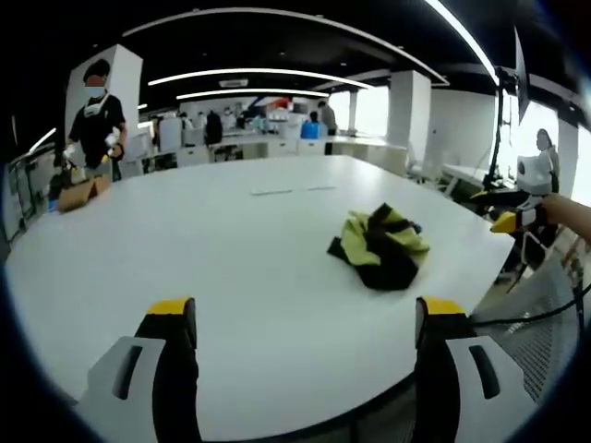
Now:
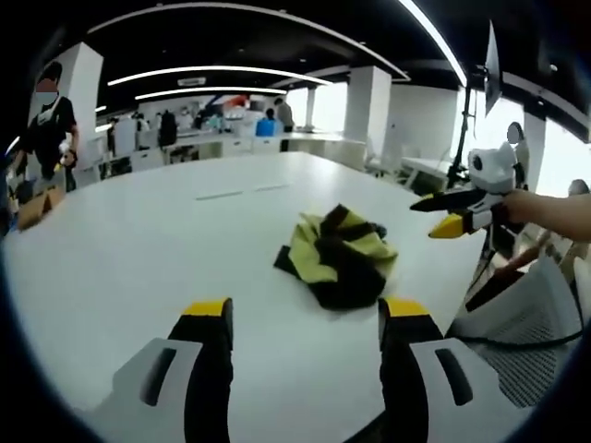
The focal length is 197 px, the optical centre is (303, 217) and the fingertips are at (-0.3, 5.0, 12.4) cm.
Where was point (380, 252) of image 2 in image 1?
[415, 244]
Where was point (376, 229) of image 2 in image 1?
[413, 225]
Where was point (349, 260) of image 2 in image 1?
[390, 248]
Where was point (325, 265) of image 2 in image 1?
[371, 252]
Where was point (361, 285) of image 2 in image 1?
[398, 270]
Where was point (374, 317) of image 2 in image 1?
[407, 297]
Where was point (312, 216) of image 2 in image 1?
[360, 213]
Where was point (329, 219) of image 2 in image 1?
[375, 215]
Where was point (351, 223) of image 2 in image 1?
[393, 219]
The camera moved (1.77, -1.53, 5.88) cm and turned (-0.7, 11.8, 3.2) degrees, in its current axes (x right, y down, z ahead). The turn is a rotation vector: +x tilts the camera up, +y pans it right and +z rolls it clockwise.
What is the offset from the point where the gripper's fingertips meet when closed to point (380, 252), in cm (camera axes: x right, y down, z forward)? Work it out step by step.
In image 1: (415, 244)
Lens distortion: large, but it mostly cancels out here
Without the rotation = (415, 244) rotated by (0.7, -11.8, -3.2) degrees = (367, 235)
Parallax in y = 235 - 252 = -17 px
Pixels from centre = 235 - 217 = 18 px
Depth = (focal length × move down - pixels from centre × move ahead) / parallax = (197 × (-1.53) - 18 × 5.88) / (-17) = (-301.41 - 105.84) / (-17) = -407.25 / (-17) = 24.0 cm
Right of the camera ≈ 10.1 cm
Down from the camera ≈ 4.6 cm
Offset = (right, down, depth) - fingertips = (10.1, 4.6, 24.0) - (-0.3, 5.0, 12.4) = (10.4, -0.4, 11.6) cm
If I closed now, would that point be between the fingertips? no
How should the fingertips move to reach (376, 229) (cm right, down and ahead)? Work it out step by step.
In image 1: (413, 225)
Lens distortion: too large to triangulate
Depth ≈ 29.2 cm
Right of the camera ≈ 11.4 cm
Down from the camera ≈ 1.9 cm
Offset = (right, down, depth) - fingertips = (11.4, 1.9, 29.2) - (-0.3, 5.0, 12.4) = (11.7, -3.1, 16.8) cm
If I closed now, would that point be between the fingertips? no
